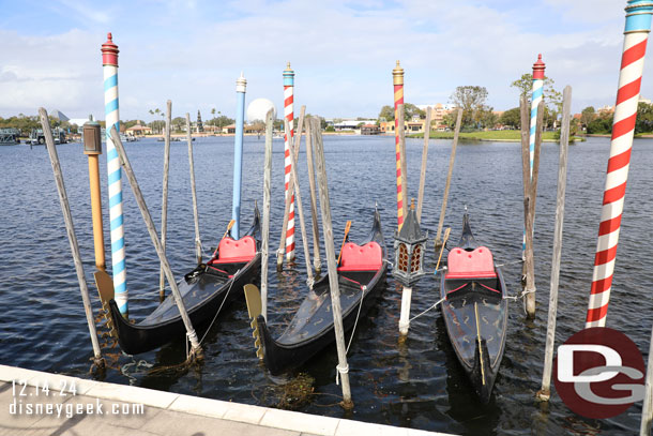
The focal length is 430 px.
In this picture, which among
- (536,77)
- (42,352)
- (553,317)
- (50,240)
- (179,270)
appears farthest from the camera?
(50,240)

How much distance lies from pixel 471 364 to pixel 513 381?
5.00ft

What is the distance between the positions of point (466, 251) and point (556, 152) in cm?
5657

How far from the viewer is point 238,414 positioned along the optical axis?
18.5 ft

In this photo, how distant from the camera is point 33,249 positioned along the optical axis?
54.4ft

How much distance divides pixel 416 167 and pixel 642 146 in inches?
1693

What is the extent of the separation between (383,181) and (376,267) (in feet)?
89.2

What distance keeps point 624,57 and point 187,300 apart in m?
9.28

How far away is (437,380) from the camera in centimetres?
824

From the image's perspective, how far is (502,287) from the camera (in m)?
9.70

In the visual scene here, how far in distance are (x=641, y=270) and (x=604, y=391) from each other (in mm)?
9610

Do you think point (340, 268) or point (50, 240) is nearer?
point (340, 268)

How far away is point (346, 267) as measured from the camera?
11.4 m

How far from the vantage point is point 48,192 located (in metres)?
30.2

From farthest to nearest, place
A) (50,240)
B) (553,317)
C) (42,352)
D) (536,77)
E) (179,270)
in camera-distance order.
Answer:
(50,240), (179,270), (536,77), (42,352), (553,317)

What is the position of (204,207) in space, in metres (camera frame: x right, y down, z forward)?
(-7.52, -0.66, 26.30)

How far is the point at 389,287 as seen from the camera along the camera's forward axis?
1308cm

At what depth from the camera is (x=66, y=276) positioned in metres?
13.7

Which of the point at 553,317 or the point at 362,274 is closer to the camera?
the point at 553,317

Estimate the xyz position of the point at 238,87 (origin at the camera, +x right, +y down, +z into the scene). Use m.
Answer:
(-2.73, -4.04, 13.16)

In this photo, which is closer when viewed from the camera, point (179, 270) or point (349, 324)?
point (349, 324)

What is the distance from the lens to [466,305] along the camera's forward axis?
9109 mm

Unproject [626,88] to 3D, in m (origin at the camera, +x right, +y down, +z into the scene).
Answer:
(3.92, -1.69, 5.55)
